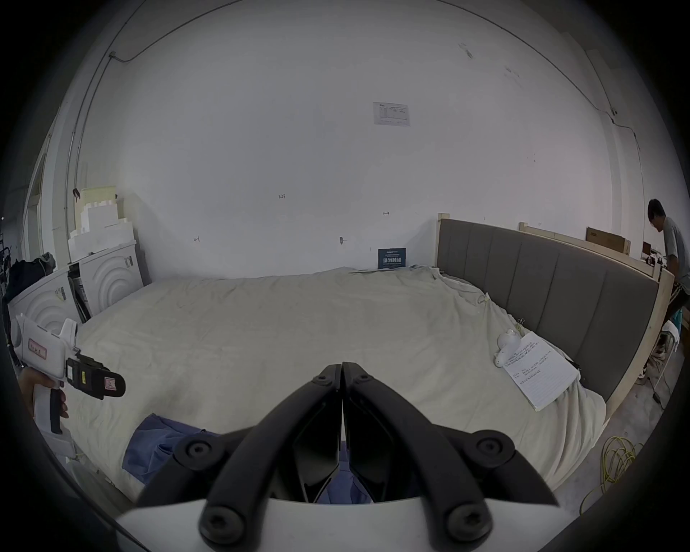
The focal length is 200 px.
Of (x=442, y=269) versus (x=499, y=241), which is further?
(x=442, y=269)

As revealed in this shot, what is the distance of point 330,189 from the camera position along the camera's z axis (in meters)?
1.118

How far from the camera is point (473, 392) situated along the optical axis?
0.344 meters

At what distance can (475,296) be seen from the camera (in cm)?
69.5

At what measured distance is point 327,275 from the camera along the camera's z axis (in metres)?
1.137

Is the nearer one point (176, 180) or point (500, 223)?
point (176, 180)

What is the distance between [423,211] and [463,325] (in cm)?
85.0

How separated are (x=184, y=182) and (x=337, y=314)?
1.360 meters

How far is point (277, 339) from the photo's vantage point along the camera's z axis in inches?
22.32

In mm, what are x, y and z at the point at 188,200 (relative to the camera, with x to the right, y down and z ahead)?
(-1064, -516, 1057)

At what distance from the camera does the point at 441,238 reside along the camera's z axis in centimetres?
109.0

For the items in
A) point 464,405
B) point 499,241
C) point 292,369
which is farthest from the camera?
point 499,241

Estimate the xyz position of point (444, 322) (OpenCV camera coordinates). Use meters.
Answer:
(0.315, 0.147, 0.592)

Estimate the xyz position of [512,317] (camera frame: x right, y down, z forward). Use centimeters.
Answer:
(55.0, 13.3, 51.8)

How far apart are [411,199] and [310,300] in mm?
860

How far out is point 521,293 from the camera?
495 millimetres

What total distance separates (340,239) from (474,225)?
2.447ft

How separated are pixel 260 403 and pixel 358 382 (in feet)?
1.308

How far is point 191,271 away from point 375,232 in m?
1.323

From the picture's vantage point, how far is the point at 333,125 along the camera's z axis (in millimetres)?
989

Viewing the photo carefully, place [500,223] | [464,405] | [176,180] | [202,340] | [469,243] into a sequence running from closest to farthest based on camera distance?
1. [464,405]
2. [202,340]
3. [469,243]
4. [176,180]
5. [500,223]

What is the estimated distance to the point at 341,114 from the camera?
3.169 ft

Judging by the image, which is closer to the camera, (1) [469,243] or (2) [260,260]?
(1) [469,243]
